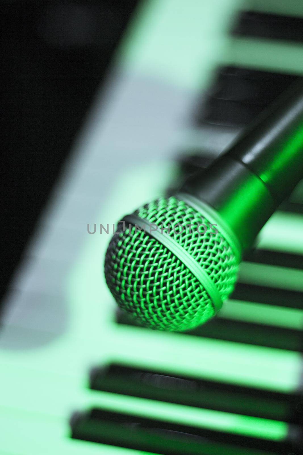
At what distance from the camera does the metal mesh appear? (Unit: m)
0.220
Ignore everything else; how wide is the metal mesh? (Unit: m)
0.042
